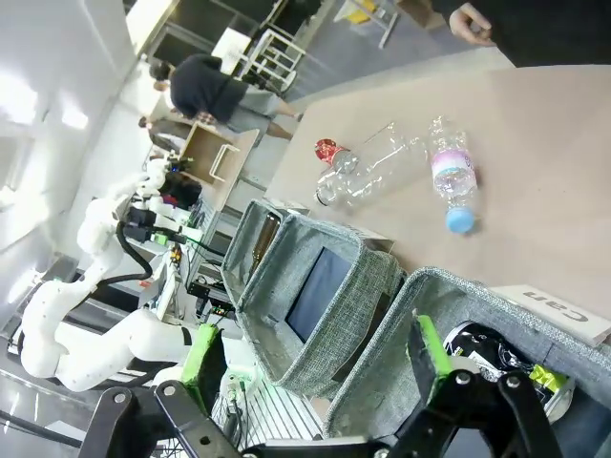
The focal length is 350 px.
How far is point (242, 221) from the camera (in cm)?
93.1
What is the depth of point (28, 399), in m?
2.575
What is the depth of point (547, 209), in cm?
30.5
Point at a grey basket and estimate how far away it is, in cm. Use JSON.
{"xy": [302, 367], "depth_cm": 40.0}
